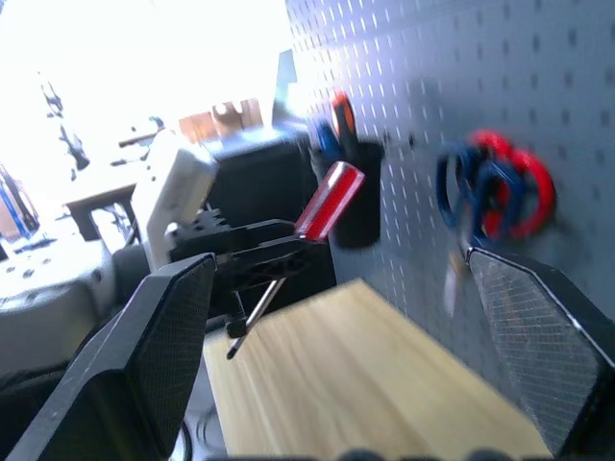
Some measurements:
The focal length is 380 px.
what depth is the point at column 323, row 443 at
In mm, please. Roughly 395 mm from the viewpoint.
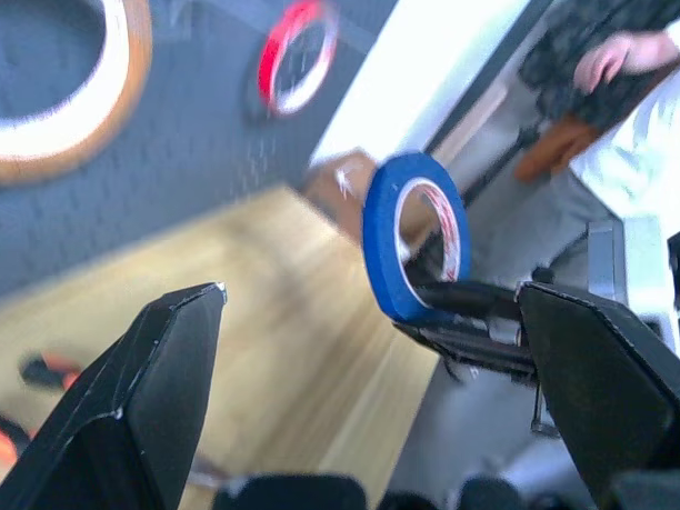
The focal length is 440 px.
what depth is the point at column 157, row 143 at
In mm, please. Roughly 312 mm from the viewpoint.
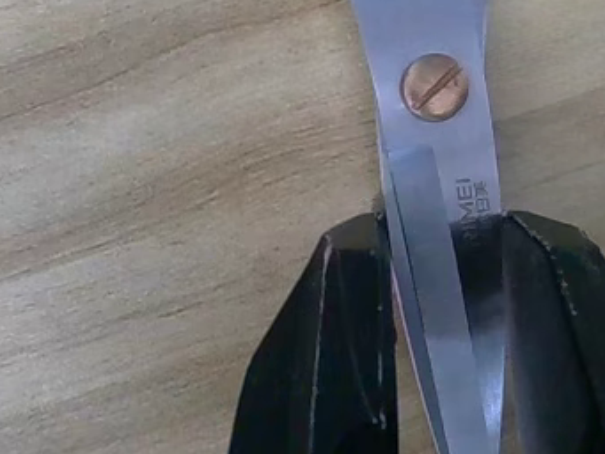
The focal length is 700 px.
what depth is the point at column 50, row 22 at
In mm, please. Roughly 103 mm from the viewpoint.
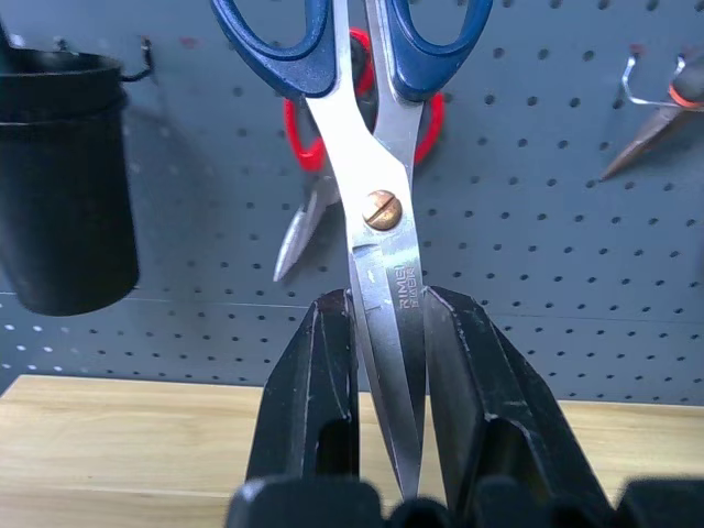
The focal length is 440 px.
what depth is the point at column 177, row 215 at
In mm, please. Roughly 294 mm from the viewpoint.
